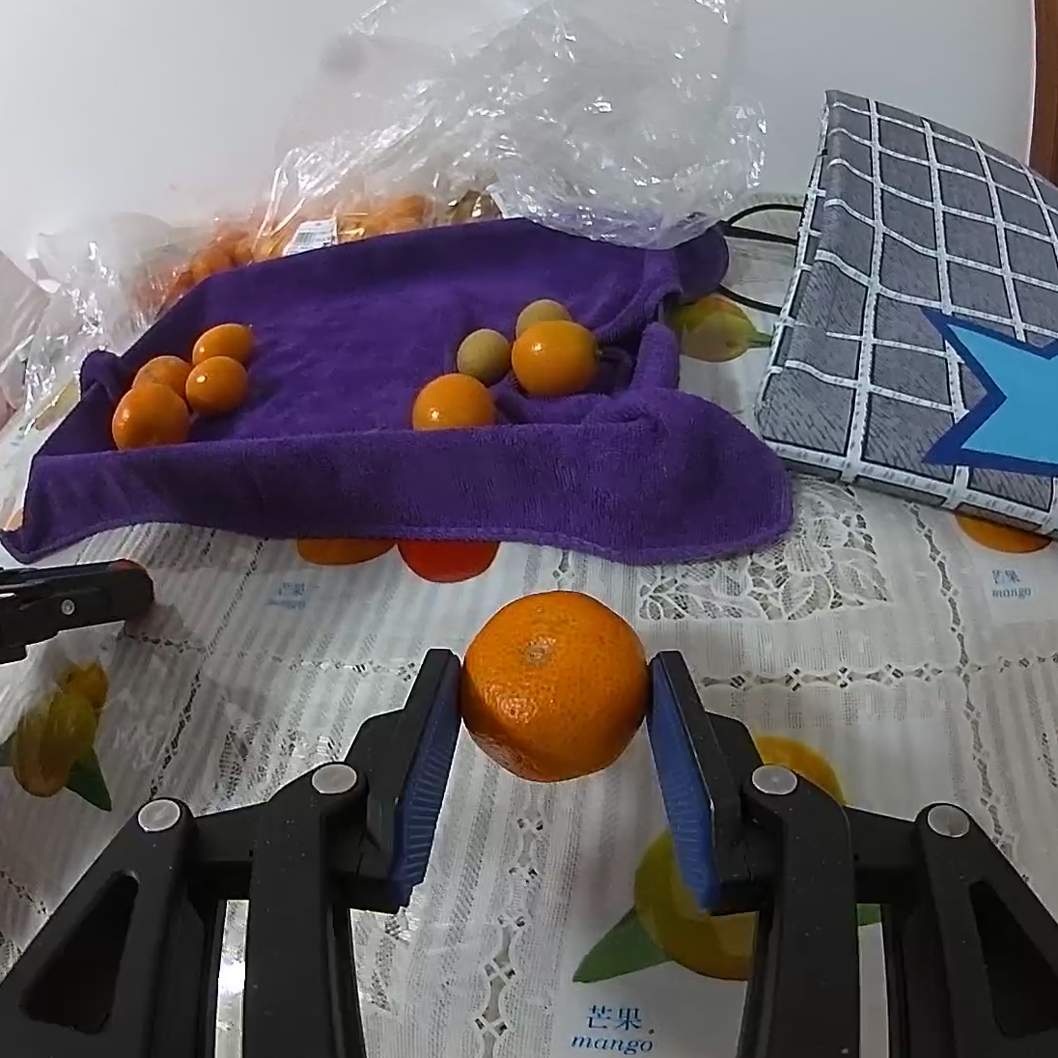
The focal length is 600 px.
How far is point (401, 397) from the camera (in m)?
0.263
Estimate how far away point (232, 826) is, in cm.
6.9
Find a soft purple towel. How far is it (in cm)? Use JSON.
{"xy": [636, 470], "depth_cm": 17.4}
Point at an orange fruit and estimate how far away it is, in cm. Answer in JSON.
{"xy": [555, 675], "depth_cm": 10.8}
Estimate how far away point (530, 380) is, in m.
0.231
